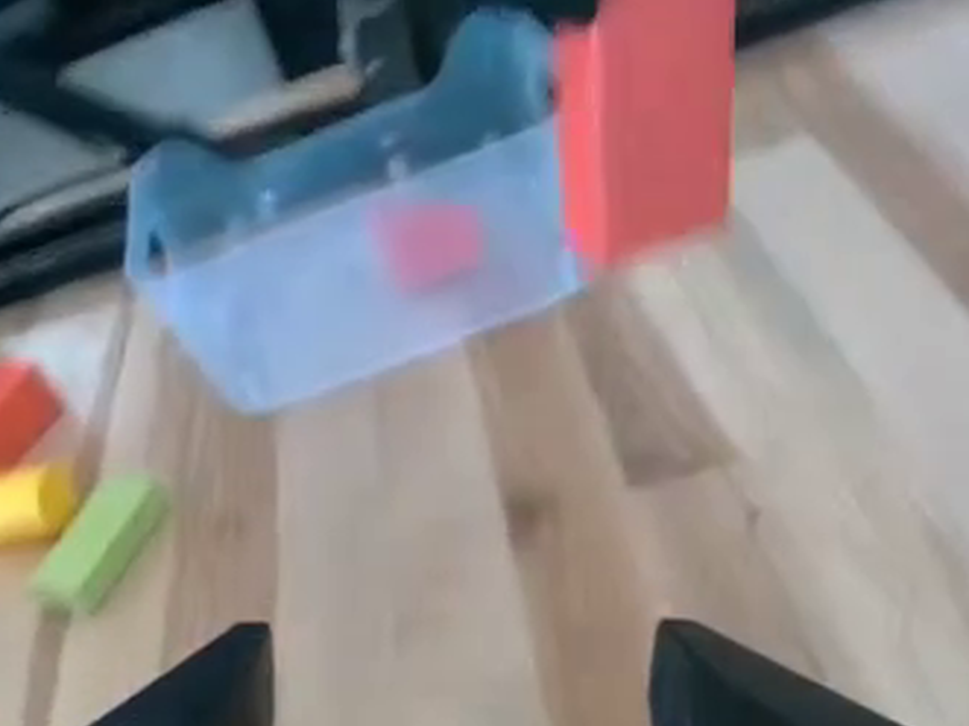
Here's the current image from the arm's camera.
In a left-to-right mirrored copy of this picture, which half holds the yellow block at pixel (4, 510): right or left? Right
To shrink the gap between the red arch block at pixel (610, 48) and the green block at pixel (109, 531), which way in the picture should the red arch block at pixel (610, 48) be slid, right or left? Left
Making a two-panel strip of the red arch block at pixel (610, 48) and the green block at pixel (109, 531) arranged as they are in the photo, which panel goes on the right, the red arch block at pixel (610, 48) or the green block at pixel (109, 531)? The red arch block
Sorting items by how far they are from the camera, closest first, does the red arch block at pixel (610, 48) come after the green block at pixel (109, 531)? No
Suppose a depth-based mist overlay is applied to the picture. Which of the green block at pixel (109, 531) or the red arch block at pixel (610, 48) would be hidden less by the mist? The red arch block
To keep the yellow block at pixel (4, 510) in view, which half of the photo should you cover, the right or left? Right
